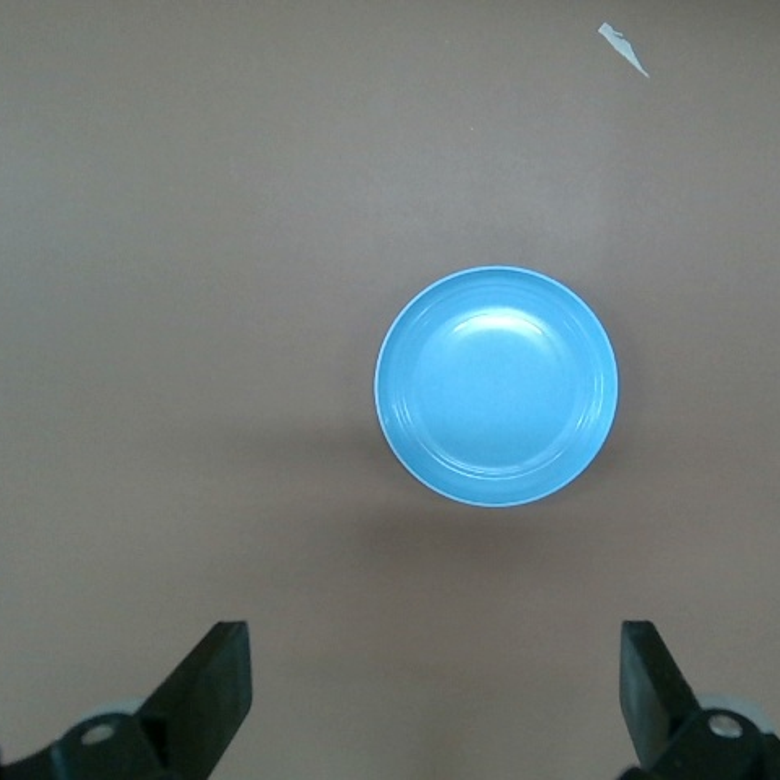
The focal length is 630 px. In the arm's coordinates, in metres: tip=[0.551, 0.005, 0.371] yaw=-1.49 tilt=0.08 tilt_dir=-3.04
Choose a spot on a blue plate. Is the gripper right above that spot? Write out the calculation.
Blue plate: pixel (494, 382)
Spot straight below the gripper: (463, 397)
Error right in the image ≈ 0.026 m
Error up in the image ≈ 0.012 m
Image right, in the arm's axes = (cos(yaw), sin(yaw)) = (cos(-1.49), sin(-1.49)) = (0.081, -0.997)
Image up, in the arm's axes = (-sin(yaw), cos(yaw)) = (0.997, 0.081)
Move = error right · image right + error up · image up = 0.026 · (0.081, -0.997) + 0.012 · (0.997, 0.081) = (0.014, -0.025) m
Target = tip + move = (0.551, 0.005) + (0.014, -0.025) = (0.565, -0.020) m
Distance to move = √(0.014² + (-0.025)²) = 0.029 m
Lined up (within 0.02 m)? 0.029 ≥ 0.02, so no
